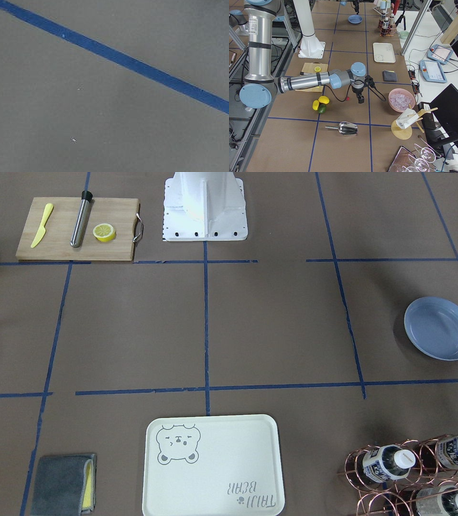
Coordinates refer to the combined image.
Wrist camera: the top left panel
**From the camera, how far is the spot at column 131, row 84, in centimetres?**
Looks like 33.0 cm.

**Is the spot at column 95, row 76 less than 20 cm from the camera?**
no

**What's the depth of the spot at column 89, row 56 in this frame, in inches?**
About 13.3 in from the camera.

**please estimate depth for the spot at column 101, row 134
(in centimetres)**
About 32.7 cm from the camera.

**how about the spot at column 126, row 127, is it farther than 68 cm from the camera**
no

